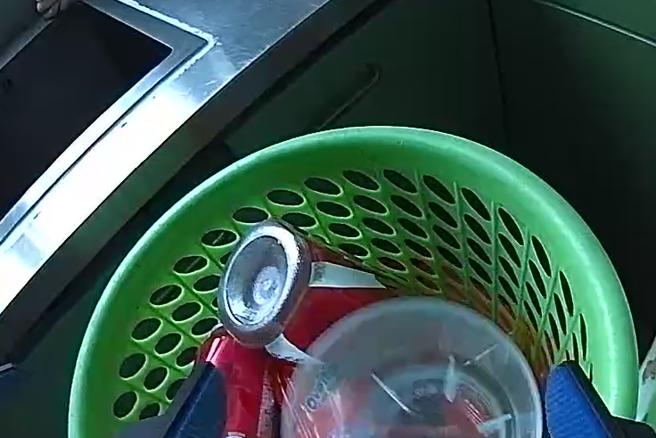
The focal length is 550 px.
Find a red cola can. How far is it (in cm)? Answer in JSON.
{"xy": [287, 288], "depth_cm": 26.0}
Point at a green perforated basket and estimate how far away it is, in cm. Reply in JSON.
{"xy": [436, 211], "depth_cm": 30.6}
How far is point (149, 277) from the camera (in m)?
0.29
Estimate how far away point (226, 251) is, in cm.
31.7
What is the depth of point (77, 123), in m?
0.69
